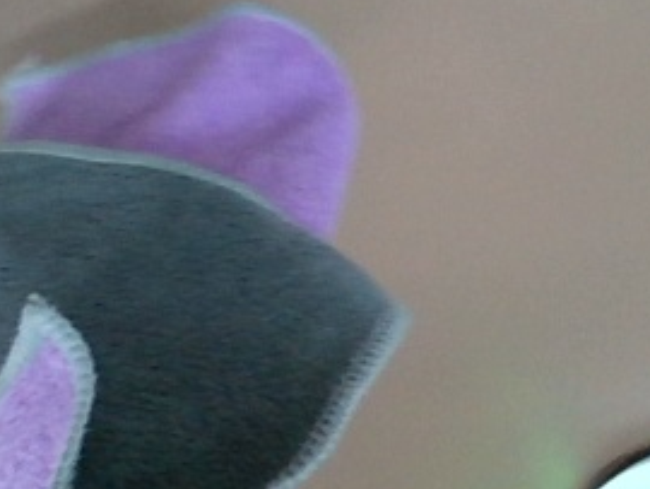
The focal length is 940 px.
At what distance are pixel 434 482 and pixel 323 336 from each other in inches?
18.90

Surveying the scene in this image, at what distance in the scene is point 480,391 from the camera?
582 millimetres

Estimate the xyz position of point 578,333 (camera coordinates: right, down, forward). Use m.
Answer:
(0.143, 0.052, 0.559)

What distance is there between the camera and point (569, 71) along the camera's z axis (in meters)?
0.45

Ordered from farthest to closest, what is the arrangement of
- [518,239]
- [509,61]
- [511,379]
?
[511,379] → [518,239] → [509,61]

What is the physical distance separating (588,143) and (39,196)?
1.068 ft

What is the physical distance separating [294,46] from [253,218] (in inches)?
8.50

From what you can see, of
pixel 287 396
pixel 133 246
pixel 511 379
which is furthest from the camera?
pixel 511 379

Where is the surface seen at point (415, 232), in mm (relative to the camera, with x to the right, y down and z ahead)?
(45, -6, 497)

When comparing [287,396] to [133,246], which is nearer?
[287,396]

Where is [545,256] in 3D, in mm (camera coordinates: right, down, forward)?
(115, 7, 518)

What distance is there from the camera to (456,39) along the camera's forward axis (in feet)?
1.41

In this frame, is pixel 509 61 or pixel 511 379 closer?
pixel 509 61

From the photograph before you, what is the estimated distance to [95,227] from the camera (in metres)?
0.20

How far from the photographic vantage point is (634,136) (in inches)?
18.66

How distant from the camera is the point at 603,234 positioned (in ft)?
1.68

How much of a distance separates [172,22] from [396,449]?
32.7cm

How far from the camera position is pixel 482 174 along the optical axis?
479mm

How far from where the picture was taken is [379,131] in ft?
1.50

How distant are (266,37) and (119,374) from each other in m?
0.25

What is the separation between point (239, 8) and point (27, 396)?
0.27 m

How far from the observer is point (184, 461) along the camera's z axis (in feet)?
0.54
